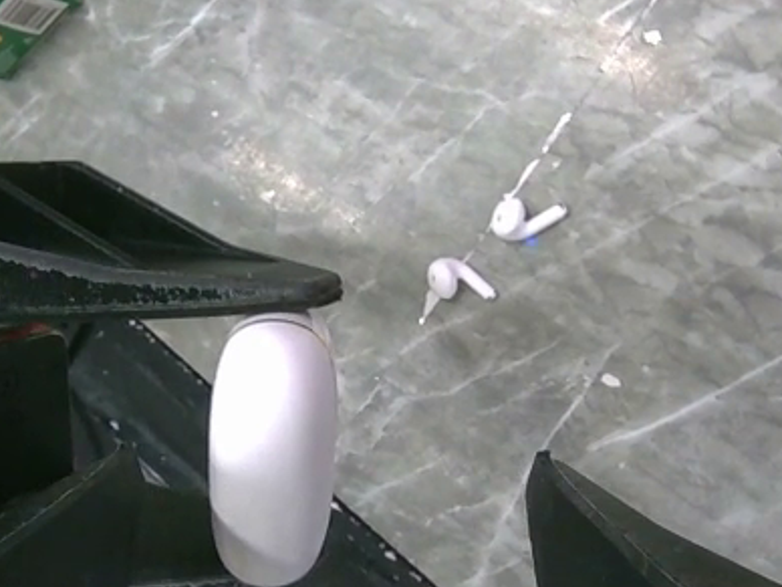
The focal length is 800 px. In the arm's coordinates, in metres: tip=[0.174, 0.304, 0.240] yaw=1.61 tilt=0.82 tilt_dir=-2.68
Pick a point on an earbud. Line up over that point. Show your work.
Earbud: at (512, 226)
Spot straight below the gripper: (331, 473)
Error right in the picture ~ -0.019 m, after correcting for the viewing angle (in raw pixels, the point is right of the landing spot)
Error up in the picture ~ 0.054 m
Picture right, in the arm's axes = (cos(yaw), sin(yaw)) = (cos(1.61), sin(1.61)) = (-0.039, 0.999)
Picture up, in the arm's axes = (-sin(yaw), cos(yaw)) = (-0.999, -0.039)
Move = error right * picture right + error up * picture up = -0.019 * (-0.039, 0.999) + 0.054 * (-0.999, -0.039) = (-0.053, -0.021) m
New position = tip + move = (0.174, 0.304) + (-0.053, -0.021) = (0.121, 0.283) m
Length of the move = sqrt((-0.053)**2 + (-0.021)**2) = 0.057 m
Already lined up (within 0.02 m)? 0.057 >= 0.02, so no
